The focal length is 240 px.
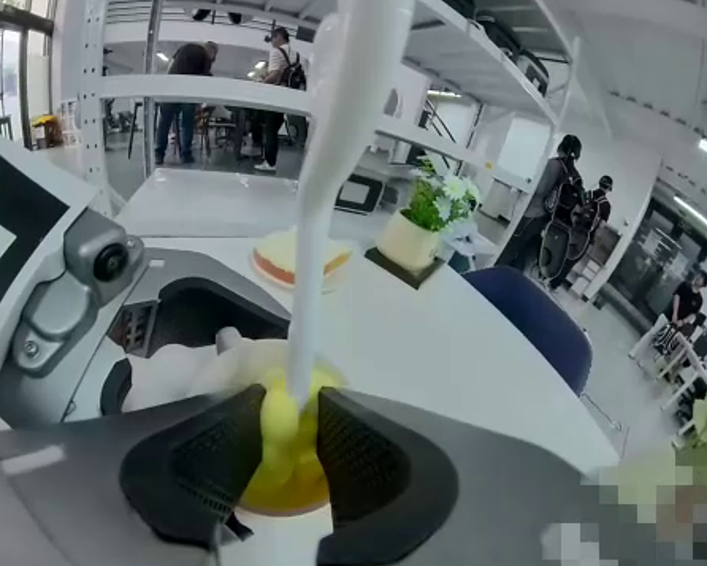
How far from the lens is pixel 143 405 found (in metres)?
0.131

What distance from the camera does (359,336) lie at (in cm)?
27.8

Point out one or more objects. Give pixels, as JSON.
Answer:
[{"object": "brush", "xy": [340, 149]}]

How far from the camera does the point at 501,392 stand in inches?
10.86

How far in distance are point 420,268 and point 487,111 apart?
1.695 meters

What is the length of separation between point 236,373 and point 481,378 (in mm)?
295

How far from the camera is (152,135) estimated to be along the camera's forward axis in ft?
2.285

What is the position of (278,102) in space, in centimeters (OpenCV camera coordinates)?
(-16.0, -43.4, 46.2)

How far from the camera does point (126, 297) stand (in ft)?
0.268

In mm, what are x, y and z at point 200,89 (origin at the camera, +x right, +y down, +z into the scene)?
(-312, -433, 359)

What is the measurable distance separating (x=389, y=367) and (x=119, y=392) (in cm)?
23.9

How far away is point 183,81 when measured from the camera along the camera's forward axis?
0.328 meters

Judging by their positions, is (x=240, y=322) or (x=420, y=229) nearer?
(x=240, y=322)

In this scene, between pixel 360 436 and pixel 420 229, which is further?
pixel 420 229

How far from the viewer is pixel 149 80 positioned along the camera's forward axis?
0.936ft

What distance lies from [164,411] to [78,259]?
67 mm

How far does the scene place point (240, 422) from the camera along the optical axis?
0.258 feet

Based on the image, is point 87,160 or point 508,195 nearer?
point 87,160
